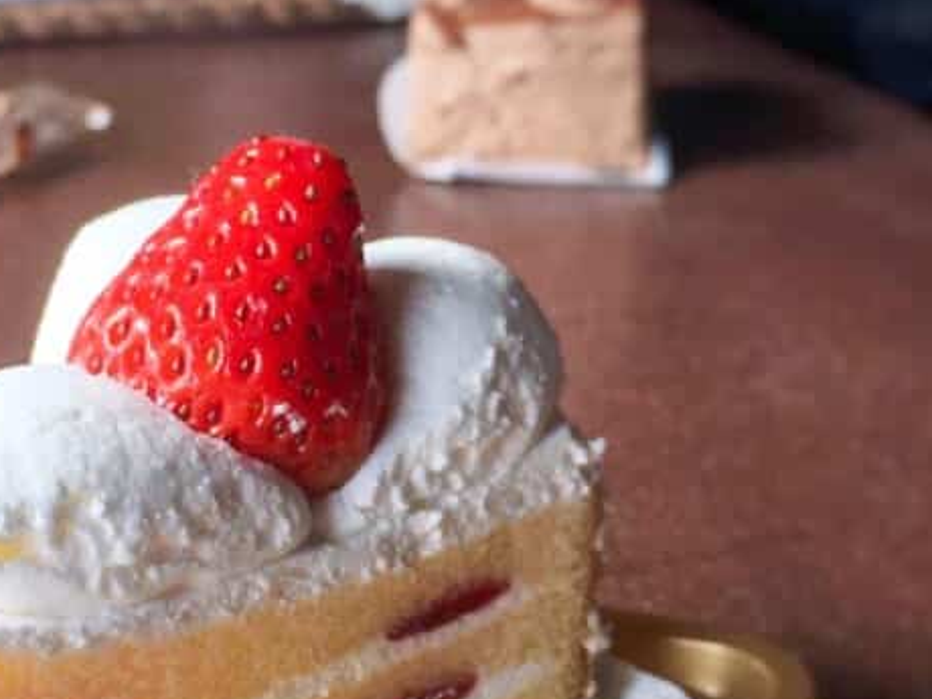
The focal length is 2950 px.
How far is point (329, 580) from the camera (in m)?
0.28
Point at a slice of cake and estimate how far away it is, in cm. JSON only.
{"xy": [126, 669], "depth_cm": 27.6}
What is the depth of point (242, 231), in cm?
28.5
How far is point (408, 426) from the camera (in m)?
0.29
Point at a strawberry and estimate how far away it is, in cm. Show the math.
Location: (252, 315)
Opposite edges: (231, 152), (311, 493)
Apparent size = √((311 - 231)² + (493 - 152)²) = 350 px
True size ≈ 3.3 cm
Distance from the camera = focal length · true size / apparent size = 2950 · 3.3 / 350 = 27.8 cm
